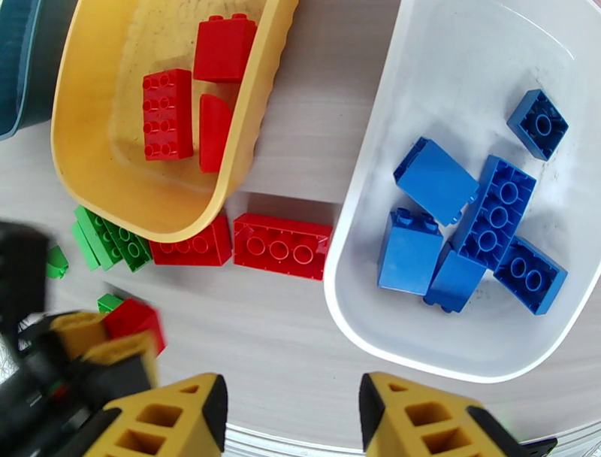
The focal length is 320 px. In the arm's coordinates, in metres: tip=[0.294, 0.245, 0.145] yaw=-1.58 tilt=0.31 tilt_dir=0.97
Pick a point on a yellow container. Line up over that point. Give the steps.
Yellow container: at (83, 173)
Spot straight below the gripper: (340, 288)
Offset right in the picture ~ -0.196 m
Offset up in the picture ~ 0.059 m
Picture right, in the arm's axes = (cos(yaw), sin(yaw)) = (cos(-1.58), sin(-1.58)) = (-0.009, -1.000)
Picture up, in the arm's axes = (-sin(yaw), cos(yaw)) = (1.000, -0.009)
Move = offset right * picture right + offset up * picture up = -0.196 * (-0.009, -1.000) + 0.059 * (1.000, -0.009) = (0.061, 0.195) m
Goal = tip + move = (0.294, 0.245) + (0.061, 0.195) = (0.355, 0.440) m
Distance to move = sqrt(0.061**2 + 0.195**2) = 0.204 m
Already lined up (within 0.02 m)? 0.204 >= 0.02, so no
